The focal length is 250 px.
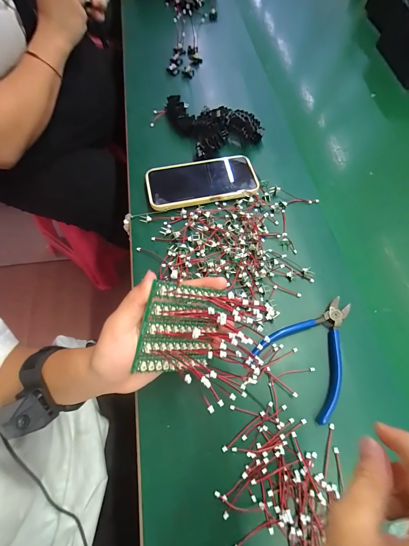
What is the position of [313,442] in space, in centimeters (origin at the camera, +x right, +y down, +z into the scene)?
(11.5, 17.8, 25.8)

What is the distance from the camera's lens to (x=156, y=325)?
22.3cm

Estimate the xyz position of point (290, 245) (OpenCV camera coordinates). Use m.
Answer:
(0.125, -0.038, 0.373)

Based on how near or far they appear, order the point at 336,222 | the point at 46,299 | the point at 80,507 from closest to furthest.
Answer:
1. the point at 80,507
2. the point at 336,222
3. the point at 46,299

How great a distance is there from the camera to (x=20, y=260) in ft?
3.863

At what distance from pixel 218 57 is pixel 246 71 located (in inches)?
5.00

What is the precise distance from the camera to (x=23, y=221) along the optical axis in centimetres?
130.9

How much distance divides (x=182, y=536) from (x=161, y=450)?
0.071 meters

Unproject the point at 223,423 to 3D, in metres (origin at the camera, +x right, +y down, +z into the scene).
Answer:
(0.020, 0.163, 0.266)

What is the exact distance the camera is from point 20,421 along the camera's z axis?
0.216 metres

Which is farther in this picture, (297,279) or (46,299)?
(46,299)

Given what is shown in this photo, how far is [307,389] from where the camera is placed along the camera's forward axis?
282 millimetres

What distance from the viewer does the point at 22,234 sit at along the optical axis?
1272 millimetres

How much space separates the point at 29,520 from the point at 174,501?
18.1 cm

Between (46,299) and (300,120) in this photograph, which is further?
(46,299)

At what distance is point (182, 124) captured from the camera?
1.546 feet

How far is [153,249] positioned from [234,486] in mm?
293

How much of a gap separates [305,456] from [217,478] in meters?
0.093

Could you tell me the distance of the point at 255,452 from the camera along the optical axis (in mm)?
252

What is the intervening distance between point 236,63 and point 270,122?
0.250m

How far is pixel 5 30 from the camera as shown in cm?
46.3

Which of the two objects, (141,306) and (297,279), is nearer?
(141,306)

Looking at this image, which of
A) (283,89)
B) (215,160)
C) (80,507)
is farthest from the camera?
(283,89)
